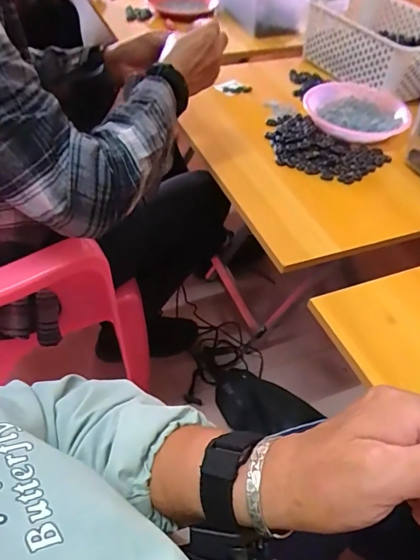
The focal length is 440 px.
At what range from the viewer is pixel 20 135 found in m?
0.42

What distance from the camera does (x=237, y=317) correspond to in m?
1.25

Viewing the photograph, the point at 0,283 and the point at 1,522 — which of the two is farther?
the point at 0,283

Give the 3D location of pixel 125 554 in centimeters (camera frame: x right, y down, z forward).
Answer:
(-3.8, 12.4, 18.4)

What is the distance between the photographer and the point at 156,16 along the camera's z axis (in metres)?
1.20

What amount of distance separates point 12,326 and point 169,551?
0.52m

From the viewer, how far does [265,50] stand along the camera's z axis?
114.6 cm

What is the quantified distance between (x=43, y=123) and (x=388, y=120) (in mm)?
678

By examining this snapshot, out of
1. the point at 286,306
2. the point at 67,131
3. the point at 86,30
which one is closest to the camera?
the point at 67,131

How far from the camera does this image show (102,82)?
0.69m

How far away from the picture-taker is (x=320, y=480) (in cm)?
19.7

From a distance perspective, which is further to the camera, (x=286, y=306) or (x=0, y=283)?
(x=286, y=306)

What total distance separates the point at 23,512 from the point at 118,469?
0.08 metres

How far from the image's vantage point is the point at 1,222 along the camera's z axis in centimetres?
53.3

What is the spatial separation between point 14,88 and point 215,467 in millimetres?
363

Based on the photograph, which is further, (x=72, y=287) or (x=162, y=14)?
(x=162, y=14)

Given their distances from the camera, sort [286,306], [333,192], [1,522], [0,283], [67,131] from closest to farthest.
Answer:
[1,522] < [67,131] < [0,283] < [333,192] < [286,306]

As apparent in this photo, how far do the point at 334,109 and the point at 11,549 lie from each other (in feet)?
2.99

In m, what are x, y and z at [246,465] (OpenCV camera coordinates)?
(0.020, 0.103, 0.233)

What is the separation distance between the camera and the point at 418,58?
2.883ft

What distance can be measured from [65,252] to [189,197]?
0.32 m

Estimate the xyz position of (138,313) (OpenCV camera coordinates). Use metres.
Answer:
(-0.137, 0.067, 0.825)

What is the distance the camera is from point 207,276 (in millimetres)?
1270
